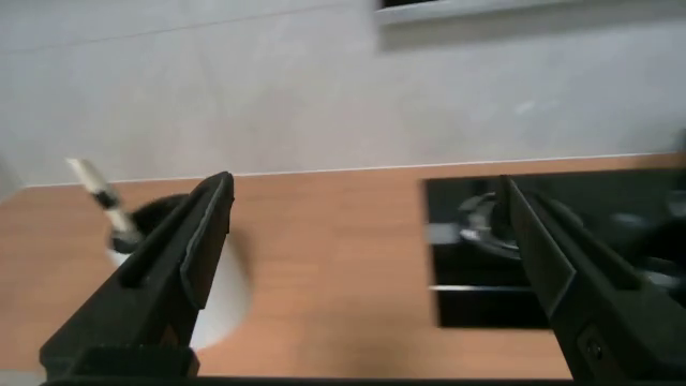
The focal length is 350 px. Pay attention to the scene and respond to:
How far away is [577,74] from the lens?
28.80 inches

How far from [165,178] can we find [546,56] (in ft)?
3.325

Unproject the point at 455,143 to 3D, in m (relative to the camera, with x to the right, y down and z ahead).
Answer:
(0.270, -0.120, 0.848)

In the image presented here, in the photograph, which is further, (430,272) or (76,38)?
(76,38)

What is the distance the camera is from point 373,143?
0.873 meters

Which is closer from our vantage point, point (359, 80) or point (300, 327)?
point (300, 327)

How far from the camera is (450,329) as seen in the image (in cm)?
51.0

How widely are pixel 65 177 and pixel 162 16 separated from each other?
0.652 metres

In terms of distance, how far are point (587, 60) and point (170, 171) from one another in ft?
3.469

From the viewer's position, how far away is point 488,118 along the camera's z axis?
2.637 feet

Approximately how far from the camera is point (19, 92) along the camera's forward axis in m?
0.948

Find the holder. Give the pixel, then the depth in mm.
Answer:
(220, 290), 522 mm

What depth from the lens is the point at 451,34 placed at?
71.9cm

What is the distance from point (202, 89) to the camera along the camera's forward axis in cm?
86.1

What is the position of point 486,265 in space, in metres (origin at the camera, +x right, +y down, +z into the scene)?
(0.244, 0.122, 0.598)

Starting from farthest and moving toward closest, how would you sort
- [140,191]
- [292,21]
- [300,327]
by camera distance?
[140,191], [292,21], [300,327]

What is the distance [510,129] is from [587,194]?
0.211 metres

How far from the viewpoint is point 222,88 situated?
852 millimetres
